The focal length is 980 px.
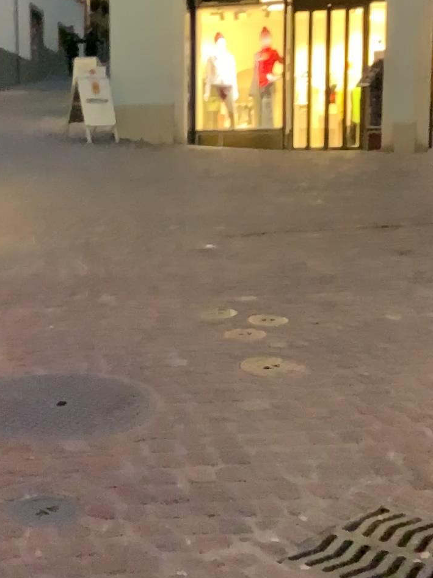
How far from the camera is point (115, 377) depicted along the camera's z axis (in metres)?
3.83

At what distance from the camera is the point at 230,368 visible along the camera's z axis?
13.0ft

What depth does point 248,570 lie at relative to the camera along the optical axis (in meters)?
2.42

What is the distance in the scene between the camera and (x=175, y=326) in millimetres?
4530

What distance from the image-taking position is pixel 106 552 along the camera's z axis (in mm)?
2472

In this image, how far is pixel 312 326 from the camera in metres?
4.56
